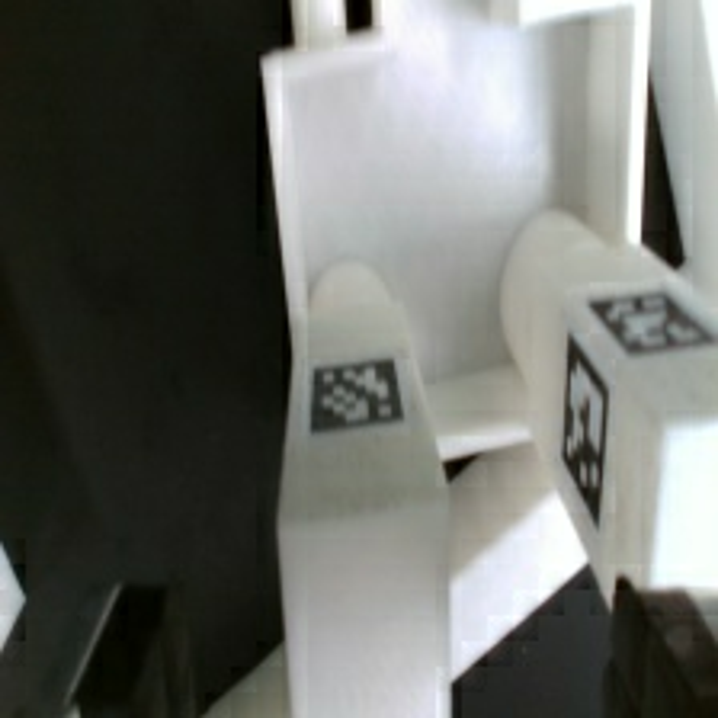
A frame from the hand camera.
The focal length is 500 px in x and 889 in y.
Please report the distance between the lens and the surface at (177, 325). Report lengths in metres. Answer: roughly 0.170 m
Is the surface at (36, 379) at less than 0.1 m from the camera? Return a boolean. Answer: false
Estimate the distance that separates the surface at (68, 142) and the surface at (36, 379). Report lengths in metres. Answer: roughly 0.048 m
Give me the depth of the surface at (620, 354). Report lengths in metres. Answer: roughly 0.108 m
